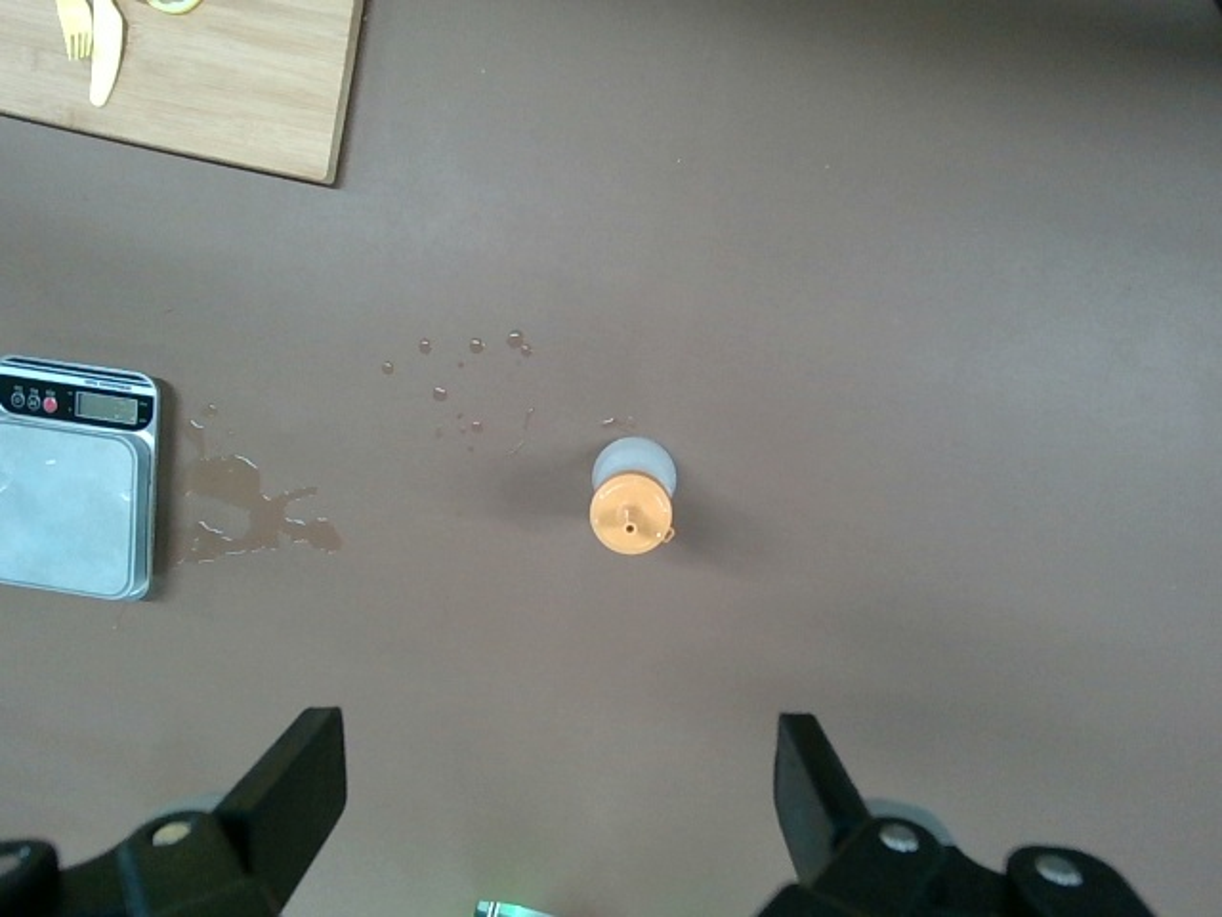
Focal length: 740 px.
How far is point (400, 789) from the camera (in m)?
0.688
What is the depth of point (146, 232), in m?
0.628
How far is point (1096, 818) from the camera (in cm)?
65.4
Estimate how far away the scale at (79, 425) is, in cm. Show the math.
Real span ≈ 19.7 cm
Edge pixels: (69, 593), (81, 366)
Span in pixels = √((81 − 69)² + (593 − 366)²) = 227 px
Depth = focal length × real span / span in pixels = 740 × 19.7 / 227 = 64.2 cm
